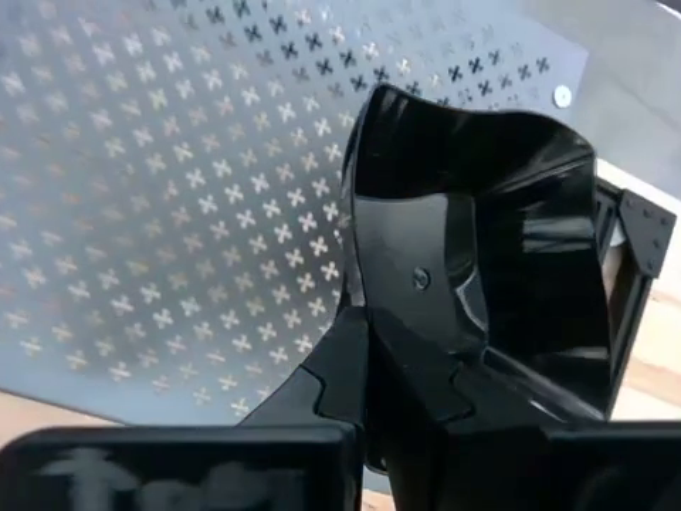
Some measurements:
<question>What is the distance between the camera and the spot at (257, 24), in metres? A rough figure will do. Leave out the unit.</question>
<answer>0.19</answer>
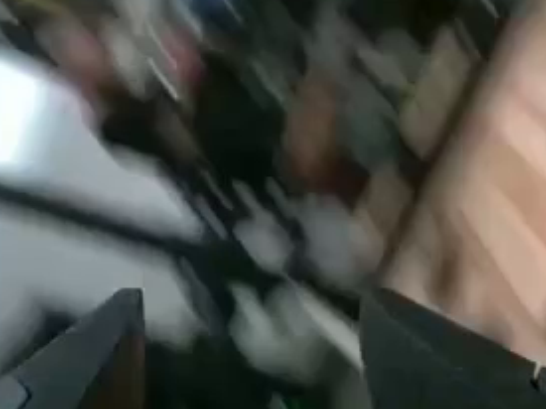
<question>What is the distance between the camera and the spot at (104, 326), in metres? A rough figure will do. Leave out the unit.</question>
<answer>0.09</answer>
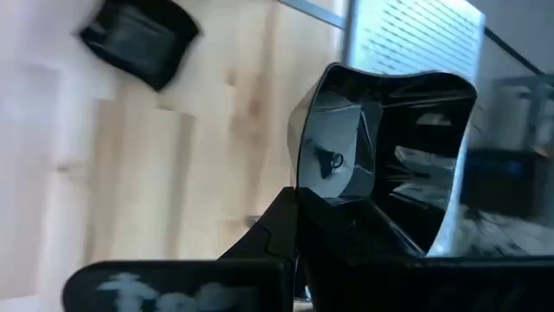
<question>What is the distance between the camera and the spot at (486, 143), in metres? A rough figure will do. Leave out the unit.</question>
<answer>2.57</answer>
